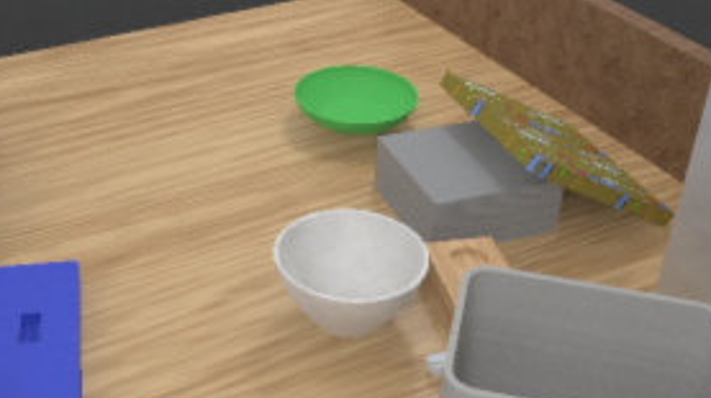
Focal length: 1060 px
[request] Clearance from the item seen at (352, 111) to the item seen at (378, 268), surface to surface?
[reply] Approximately 158 millimetres.
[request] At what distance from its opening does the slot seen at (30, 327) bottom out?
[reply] Approximately 10 millimetres.
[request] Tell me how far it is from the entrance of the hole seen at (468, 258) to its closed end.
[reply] Approximately 5 millimetres.
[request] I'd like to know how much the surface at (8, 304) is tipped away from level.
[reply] Approximately 1 degree.
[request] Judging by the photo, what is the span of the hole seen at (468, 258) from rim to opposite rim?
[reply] Approximately 25 millimetres.
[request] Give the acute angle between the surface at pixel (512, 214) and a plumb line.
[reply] Approximately 0 degrees.
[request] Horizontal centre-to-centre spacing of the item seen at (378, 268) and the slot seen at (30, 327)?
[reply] Approximately 204 millimetres.
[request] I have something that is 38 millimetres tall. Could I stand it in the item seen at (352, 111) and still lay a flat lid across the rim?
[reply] No.
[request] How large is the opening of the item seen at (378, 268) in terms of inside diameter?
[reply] Approximately 93 millimetres.
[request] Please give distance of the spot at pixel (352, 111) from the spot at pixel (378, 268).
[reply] Approximately 240 millimetres.
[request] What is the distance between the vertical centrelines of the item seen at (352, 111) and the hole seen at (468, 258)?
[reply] Approximately 237 millimetres.
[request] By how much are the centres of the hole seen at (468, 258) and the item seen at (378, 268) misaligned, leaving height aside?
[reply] Approximately 87 millimetres.
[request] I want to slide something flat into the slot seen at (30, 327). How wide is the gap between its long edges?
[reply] Approximately 12 millimetres.
